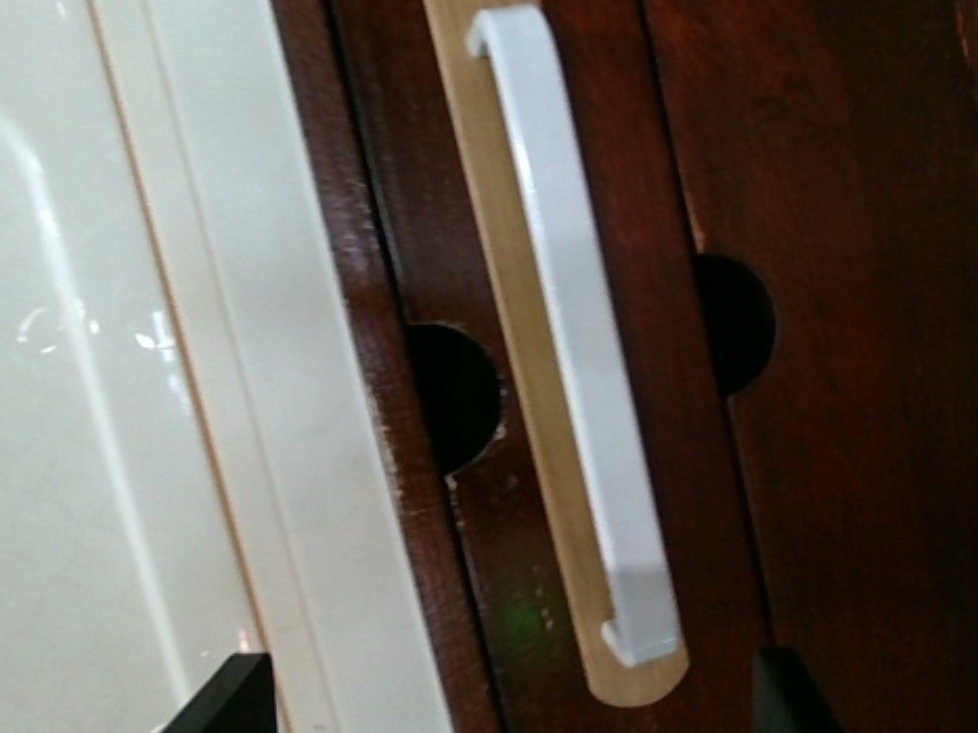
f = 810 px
Prompt: Give me the depth of the white handle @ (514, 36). Reply in plain English.
Response: Roughly 0.186 m.

Prompt: How much up-down offset separates the white handle from the TCP's approach line in the tool frame? Reply in plain English.
Response: Should be 0.122 m up.

